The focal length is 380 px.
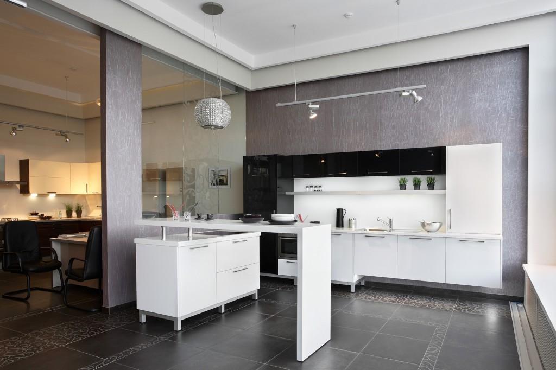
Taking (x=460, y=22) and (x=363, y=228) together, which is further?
(x=363, y=228)

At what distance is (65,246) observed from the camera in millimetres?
5828

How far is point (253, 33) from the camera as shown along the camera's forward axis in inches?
229

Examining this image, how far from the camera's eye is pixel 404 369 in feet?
10.0

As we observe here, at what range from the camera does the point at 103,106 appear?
4574 mm

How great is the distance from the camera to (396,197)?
5.89m

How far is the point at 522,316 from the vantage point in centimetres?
441

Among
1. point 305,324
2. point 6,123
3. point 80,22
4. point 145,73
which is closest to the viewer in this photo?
point 305,324

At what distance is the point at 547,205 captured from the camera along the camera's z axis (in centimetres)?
481

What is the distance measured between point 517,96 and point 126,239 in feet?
17.7

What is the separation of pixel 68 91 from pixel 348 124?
6.37 m

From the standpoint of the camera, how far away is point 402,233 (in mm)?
5363

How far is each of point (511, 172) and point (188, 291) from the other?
434cm

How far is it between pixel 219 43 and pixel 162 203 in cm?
261

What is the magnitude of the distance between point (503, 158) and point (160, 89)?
15.8ft

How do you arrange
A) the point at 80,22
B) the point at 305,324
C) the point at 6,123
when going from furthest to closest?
the point at 6,123
the point at 80,22
the point at 305,324

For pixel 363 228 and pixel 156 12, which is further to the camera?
pixel 363 228

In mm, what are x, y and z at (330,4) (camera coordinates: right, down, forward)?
(669, -2312, 4910)

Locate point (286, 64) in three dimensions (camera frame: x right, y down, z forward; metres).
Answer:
(0.16, -2.10, 6.69)

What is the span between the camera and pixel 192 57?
5.70m

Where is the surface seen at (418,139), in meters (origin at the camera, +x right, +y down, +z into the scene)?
(2.09, -0.67, 5.71)

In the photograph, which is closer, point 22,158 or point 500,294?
point 500,294

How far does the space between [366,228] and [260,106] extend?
294 cm
